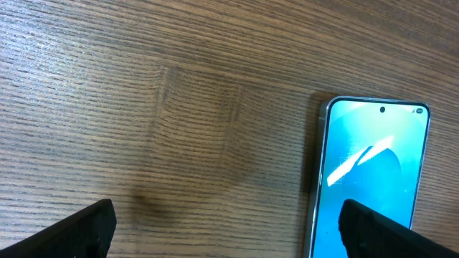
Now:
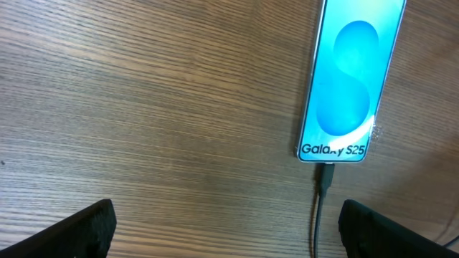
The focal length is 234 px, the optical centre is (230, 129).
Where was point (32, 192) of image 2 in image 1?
out of view
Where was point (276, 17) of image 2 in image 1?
[257, 149]
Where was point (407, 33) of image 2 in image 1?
[432, 145]
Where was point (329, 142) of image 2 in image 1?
out of view
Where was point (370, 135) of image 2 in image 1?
out of view
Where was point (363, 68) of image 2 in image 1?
[383, 202]
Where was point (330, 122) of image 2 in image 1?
out of view
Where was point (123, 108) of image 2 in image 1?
out of view
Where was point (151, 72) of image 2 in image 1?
hidden
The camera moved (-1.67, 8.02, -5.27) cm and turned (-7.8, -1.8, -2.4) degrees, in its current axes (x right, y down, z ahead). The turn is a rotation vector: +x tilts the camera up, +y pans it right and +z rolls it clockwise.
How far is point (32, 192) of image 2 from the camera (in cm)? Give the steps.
Match in image 1: out of view, so can't triangulate
Depth by eye ≈ 17.6 cm
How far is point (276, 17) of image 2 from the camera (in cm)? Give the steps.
Match in image 1: (257, 149)
Lens distortion: small
Without the rotation = (257, 149) rotated by (7.8, 1.8, 2.4) degrees = (264, 118)
Shift in y = 118 - 17 = 101 px
Pixels from centre = 118 - 129 = -11 px
Depth = (focal length · move down - pixels from centre · move ahead) / shift = (234 · 8.02 - (-11) · (-5.27)) / 101 = (1876.68 - 57.97) / 101 = 1818.71 / 101 = 18.0 cm
